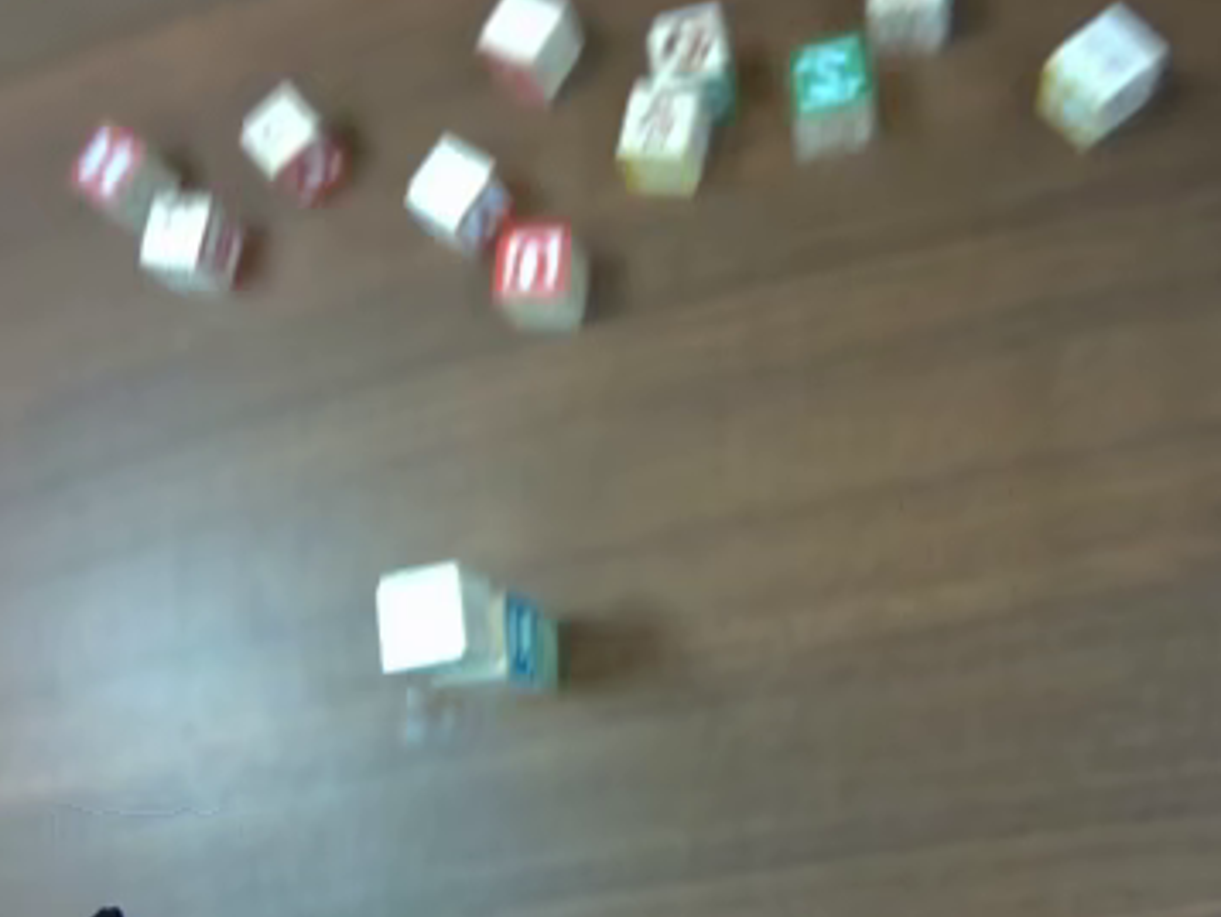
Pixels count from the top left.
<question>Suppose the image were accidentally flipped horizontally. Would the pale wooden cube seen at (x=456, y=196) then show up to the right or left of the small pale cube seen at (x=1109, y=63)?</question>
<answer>right</answer>
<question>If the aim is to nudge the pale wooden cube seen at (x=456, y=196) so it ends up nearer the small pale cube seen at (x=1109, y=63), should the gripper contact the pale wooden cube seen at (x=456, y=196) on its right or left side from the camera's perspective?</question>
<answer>left</answer>
